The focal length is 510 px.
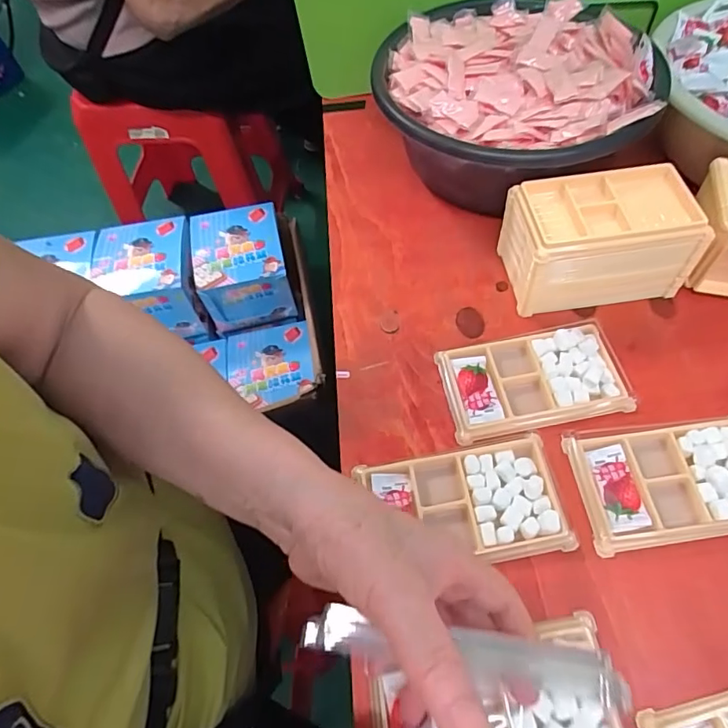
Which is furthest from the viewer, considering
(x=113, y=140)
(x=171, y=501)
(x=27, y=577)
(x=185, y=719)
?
(x=113, y=140)

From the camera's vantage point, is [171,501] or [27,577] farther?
[171,501]

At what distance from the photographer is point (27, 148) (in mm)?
1775

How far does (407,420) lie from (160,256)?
0.615 meters

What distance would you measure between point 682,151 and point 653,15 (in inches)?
8.91

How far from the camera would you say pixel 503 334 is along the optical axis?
1.367 ft

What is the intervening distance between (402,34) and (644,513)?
48.9 cm

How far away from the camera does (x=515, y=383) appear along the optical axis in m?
0.389

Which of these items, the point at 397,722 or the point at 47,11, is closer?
the point at 397,722

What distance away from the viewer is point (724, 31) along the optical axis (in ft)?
1.538

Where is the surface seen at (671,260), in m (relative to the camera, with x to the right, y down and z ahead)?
(0.243, -0.082, 0.379)

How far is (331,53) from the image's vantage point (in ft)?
2.316

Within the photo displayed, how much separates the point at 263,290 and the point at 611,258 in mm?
593

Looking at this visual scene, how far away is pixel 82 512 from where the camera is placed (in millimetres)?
268

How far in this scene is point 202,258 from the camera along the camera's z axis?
2.740 ft

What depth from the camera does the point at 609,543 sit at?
0.325m

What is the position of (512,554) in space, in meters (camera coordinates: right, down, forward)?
(0.097, 0.122, 0.332)

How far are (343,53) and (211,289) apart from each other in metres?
0.401

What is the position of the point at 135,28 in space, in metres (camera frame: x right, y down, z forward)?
(-0.341, -0.505, 0.758)

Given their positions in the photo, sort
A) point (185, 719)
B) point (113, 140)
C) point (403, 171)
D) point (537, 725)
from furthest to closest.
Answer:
1. point (113, 140)
2. point (403, 171)
3. point (185, 719)
4. point (537, 725)

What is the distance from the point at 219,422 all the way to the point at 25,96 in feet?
6.723

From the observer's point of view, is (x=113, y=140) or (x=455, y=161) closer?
(x=455, y=161)

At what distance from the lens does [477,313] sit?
1.408 ft
